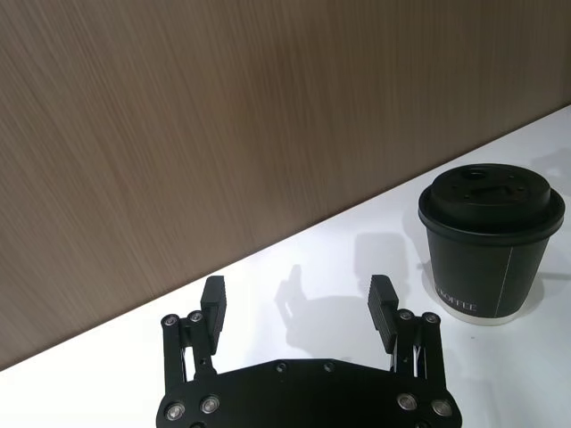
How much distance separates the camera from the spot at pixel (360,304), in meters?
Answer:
0.30
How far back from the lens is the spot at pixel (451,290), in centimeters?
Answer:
26
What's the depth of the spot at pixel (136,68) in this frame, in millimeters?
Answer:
291
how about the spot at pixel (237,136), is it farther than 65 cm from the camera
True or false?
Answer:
False
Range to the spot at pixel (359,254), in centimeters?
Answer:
36
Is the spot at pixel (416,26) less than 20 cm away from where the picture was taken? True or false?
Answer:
False
